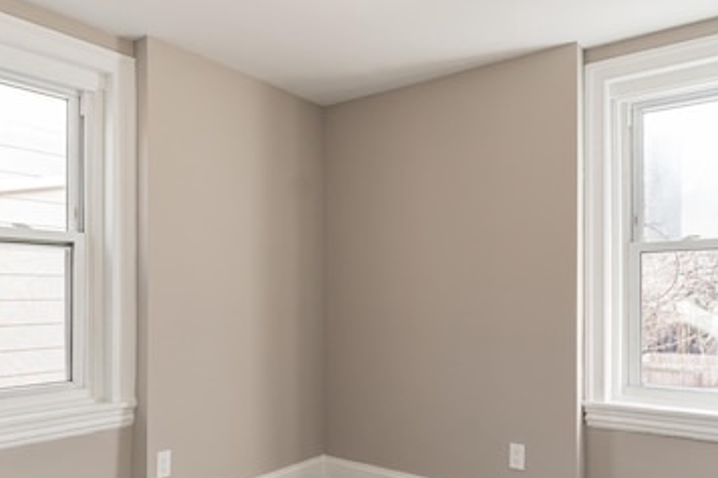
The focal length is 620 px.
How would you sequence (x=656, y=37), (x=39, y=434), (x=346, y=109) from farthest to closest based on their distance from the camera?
1. (x=346, y=109)
2. (x=656, y=37)
3. (x=39, y=434)

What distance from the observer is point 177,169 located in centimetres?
299

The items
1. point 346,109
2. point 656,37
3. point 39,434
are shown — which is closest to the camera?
point 39,434

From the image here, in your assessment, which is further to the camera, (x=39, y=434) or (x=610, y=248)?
(x=610, y=248)

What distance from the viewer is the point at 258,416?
333 centimetres

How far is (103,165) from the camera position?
9.21ft

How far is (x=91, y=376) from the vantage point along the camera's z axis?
271 centimetres

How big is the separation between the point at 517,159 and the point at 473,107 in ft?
1.26

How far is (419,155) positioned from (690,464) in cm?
198

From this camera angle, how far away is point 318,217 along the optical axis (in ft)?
12.6

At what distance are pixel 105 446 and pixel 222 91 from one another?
72.4 inches

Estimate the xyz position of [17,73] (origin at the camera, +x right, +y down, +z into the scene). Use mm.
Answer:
(-1394, -667, 2545)

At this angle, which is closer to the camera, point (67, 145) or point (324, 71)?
point (67, 145)

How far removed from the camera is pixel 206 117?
10.4 feet

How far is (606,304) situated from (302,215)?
1748 millimetres

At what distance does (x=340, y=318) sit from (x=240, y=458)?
1030 millimetres

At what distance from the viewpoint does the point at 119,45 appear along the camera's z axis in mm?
2887

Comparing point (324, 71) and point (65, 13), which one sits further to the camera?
point (324, 71)

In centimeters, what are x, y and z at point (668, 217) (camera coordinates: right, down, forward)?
(141, -9, 292)

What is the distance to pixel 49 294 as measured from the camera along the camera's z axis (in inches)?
104

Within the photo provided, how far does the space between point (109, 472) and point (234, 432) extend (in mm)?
683

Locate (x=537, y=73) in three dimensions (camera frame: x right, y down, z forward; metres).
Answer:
(0.85, -0.78, 3.10)

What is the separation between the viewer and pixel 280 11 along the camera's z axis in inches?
105
